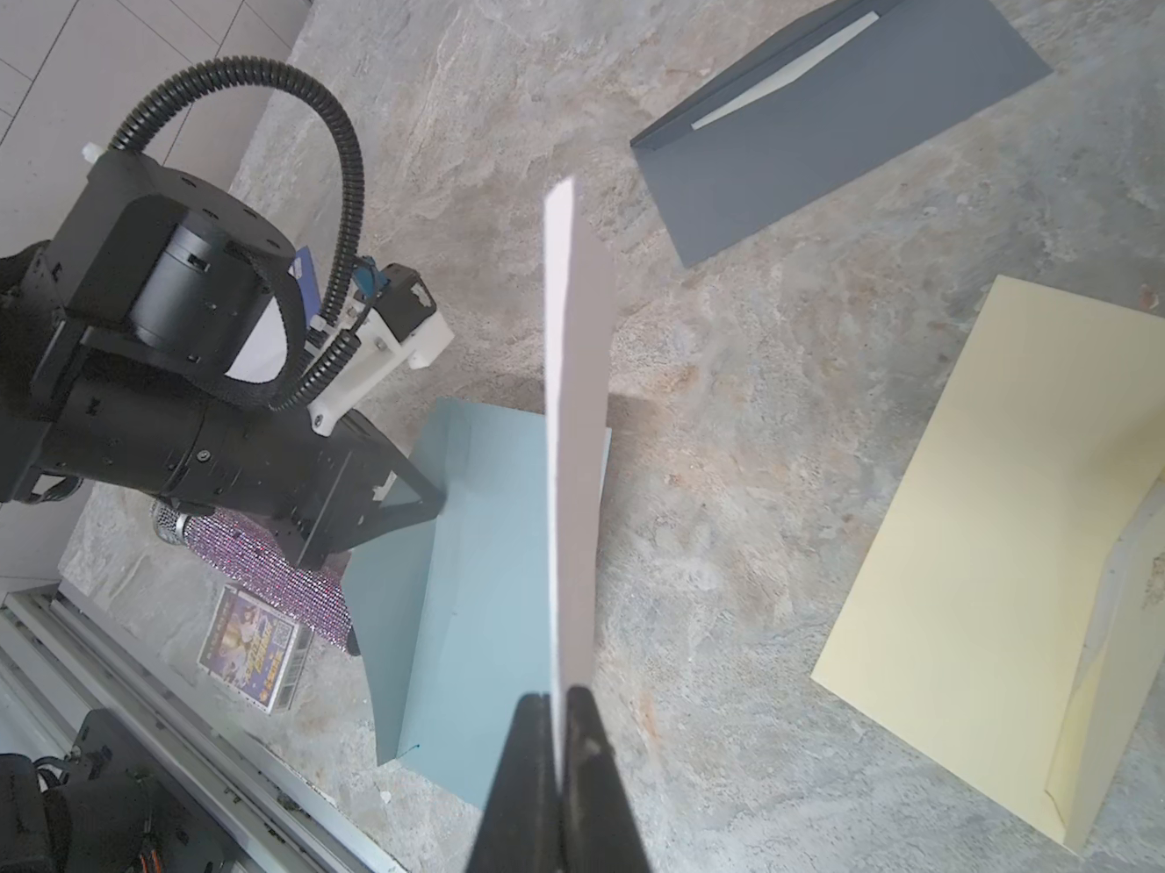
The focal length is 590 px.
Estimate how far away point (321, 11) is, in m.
0.695
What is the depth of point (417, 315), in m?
0.308
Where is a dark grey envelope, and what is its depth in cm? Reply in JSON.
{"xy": [942, 55], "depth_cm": 36.5}
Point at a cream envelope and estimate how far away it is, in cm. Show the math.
Position in the image: (1012, 611)
Edges: (944, 766), (1146, 315)
Size in the image = sqrt((1146 - 944)**2 + (766 - 315)**2) = 494 px
Real size ~ 22.2 cm
Distance from the camera = focal length * real size / size in the image = 590 * 22.2 / 494 = 26.5 cm
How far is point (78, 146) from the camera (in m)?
0.590
